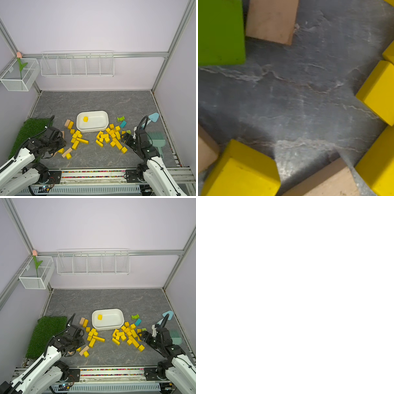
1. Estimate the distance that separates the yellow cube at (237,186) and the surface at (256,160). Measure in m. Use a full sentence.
The actual distance between the yellow cube at (237,186) and the surface at (256,160) is close to 0.017 metres.
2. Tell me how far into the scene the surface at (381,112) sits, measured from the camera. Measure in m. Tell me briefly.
The surface at (381,112) is at a depth of 0.163 metres.
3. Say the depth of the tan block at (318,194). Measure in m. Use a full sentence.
The tan block at (318,194) is at a depth of 0.167 metres.
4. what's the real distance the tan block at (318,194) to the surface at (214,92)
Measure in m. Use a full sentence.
Between the tan block at (318,194) and the surface at (214,92), the distance is 0.085 metres.
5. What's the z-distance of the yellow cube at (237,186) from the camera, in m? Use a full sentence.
In camera coordinates, the yellow cube at (237,186) has a depth of 0.140 metres.
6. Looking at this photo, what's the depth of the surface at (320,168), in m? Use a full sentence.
The photo places the surface at (320,168) at a depth of 0.180 metres.
